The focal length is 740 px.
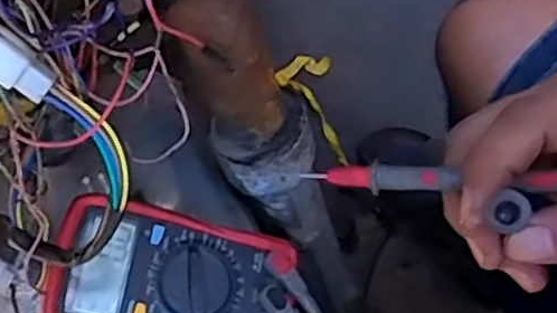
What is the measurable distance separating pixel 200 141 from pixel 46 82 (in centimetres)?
21.7

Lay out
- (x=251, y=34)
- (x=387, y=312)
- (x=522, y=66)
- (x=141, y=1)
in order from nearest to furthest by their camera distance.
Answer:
(x=141, y=1) → (x=251, y=34) → (x=522, y=66) → (x=387, y=312)

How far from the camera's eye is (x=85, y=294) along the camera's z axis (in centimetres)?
38.7

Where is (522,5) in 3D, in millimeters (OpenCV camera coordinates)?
(185, -115, 564)

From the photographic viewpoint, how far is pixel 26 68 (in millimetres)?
282

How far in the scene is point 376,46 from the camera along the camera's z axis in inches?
41.30

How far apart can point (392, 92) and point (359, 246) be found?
0.715 ft

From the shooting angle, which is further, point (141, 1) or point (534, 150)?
point (141, 1)

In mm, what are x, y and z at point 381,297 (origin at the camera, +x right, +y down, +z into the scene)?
(139, 191, 1013)

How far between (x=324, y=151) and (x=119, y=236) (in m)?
0.660

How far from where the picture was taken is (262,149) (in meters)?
0.456

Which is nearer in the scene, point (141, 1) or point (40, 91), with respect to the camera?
point (40, 91)

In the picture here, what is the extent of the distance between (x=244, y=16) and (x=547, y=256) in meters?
0.187

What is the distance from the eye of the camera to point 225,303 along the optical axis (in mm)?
398

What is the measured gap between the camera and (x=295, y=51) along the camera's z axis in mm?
1074

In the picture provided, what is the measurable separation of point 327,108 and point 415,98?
0.408ft

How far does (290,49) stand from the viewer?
1.073 metres

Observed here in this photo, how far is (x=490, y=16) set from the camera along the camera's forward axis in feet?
1.861

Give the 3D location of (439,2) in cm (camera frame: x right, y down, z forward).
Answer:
(23.9, -22.9, 110.7)

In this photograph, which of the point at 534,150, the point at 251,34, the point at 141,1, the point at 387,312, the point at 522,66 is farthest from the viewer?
the point at 387,312

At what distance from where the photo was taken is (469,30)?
56.8cm

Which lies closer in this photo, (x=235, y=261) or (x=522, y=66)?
(x=235, y=261)

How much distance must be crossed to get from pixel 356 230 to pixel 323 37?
278 mm
